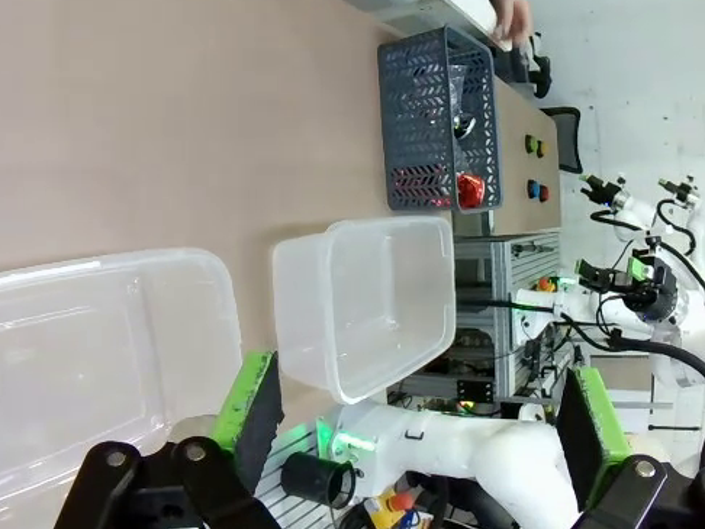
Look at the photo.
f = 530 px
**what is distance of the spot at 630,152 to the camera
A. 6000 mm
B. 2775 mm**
B

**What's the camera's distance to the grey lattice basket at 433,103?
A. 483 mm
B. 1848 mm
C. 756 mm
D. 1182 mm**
C

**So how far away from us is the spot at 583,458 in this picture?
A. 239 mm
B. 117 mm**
B

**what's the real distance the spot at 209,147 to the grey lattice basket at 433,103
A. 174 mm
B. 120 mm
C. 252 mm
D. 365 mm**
D

